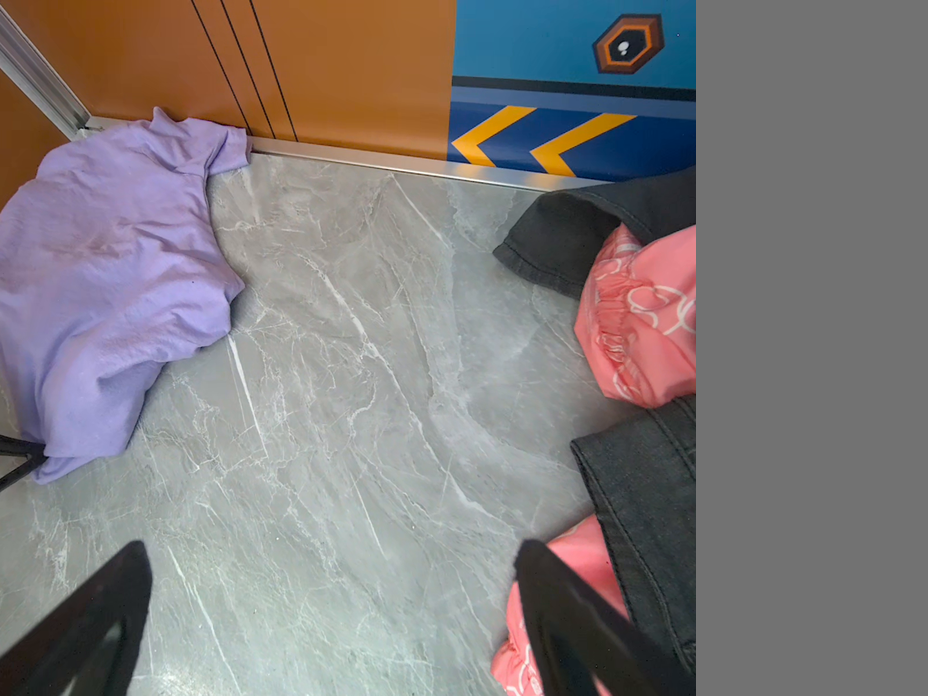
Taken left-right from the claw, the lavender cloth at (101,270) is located 25.0 centimeters left.
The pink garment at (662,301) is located 28.8 centimeters from the end effector's fingertips.
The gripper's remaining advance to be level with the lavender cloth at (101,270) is 35.7 centimeters.
